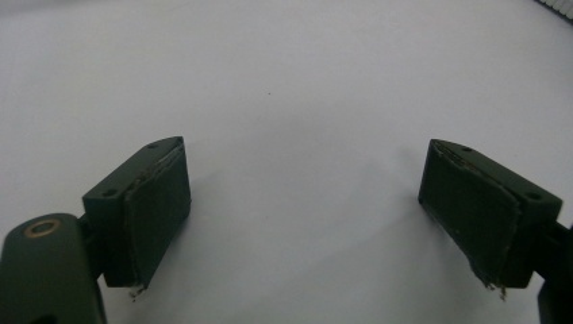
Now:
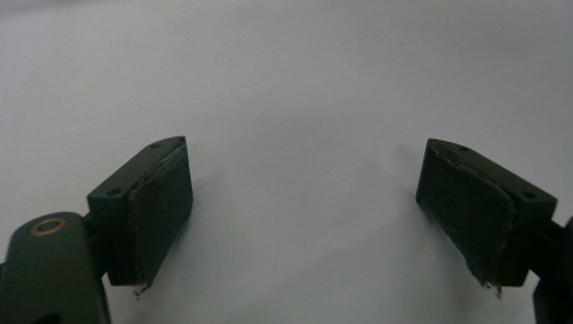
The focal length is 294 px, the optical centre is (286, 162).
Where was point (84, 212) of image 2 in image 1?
[80, 213]
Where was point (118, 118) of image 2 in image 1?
[117, 119]
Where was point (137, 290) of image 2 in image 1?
[133, 292]
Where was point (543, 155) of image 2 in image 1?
[548, 155]
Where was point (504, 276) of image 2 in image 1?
[509, 277]
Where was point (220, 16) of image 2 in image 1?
[221, 18]
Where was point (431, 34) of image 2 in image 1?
[433, 34]
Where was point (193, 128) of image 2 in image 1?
[193, 129]
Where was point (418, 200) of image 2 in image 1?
[420, 201]
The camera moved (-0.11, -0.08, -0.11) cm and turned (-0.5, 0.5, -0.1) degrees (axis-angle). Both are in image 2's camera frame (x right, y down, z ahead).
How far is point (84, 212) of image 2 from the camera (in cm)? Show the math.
In image 1: (80, 213)
Lens distortion: small
Corrected for the turn = (80, 213) rotated by (0.5, -0.5, 0.1) degrees = (76, 210)
Parallax in x = 76 − 84 = -8 px, too small to triangulate
Estimated depth ≈ 10.2 cm
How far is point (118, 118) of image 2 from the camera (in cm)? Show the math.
In image 1: (117, 119)
Lens distortion: small
Corrected for the turn = (117, 119) rotated by (0.5, -0.5, 0.1) degrees = (113, 116)
Parallax in x = 113 − 118 = -5 px, too small to triangulate
Estimated depth ≈ 12.6 cm
